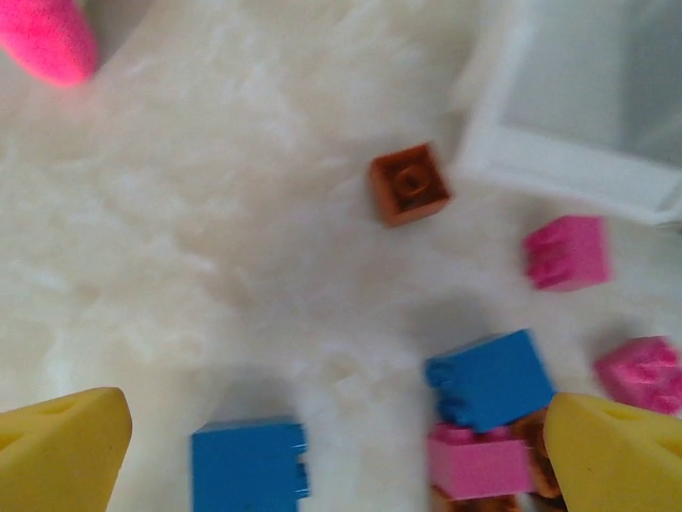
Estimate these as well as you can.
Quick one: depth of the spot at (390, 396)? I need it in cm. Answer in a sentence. The distance from the camera to the spot at (390, 396) is 19.7 cm.
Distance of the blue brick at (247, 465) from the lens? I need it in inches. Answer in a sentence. Along the camera's viewing axis, the blue brick at (247, 465) is 6.0 in out.
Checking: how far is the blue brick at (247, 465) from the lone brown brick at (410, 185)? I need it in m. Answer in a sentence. The distance of the blue brick at (247, 465) from the lone brown brick at (410, 185) is about 0.142 m.
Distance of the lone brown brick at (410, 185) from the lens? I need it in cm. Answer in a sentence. The lone brown brick at (410, 185) sits 20.6 cm from the camera.
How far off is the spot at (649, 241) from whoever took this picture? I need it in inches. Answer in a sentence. The spot at (649, 241) lies at roughly 9.2 in from the camera.
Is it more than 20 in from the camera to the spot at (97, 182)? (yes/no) No.
